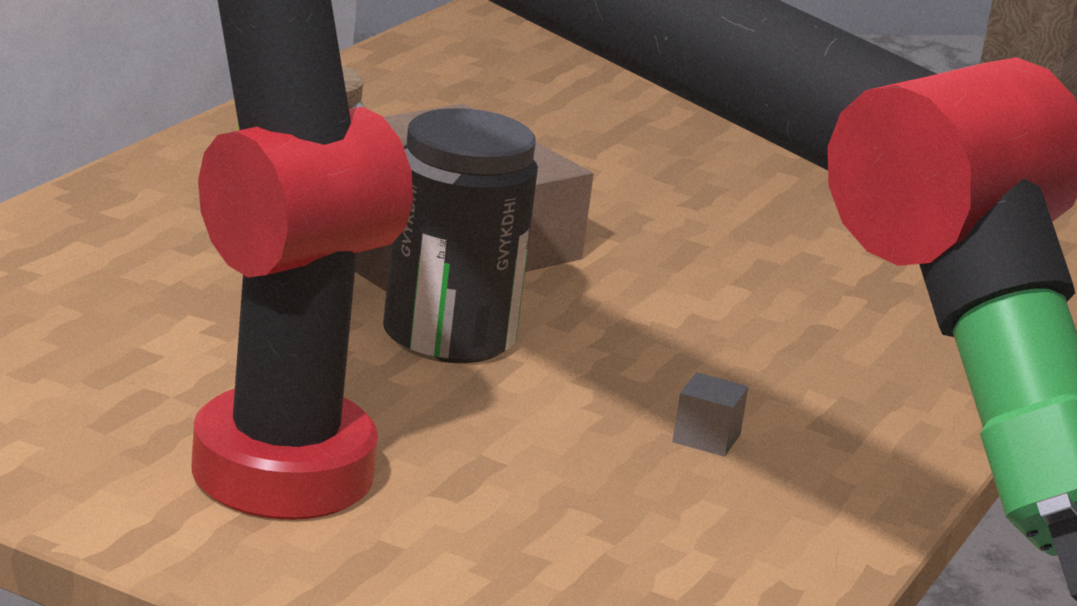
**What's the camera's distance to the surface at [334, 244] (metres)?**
1.23

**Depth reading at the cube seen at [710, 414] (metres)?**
1.40

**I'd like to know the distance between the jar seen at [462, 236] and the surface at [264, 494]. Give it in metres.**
0.24

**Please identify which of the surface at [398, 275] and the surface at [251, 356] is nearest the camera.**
surface at [251, 356]

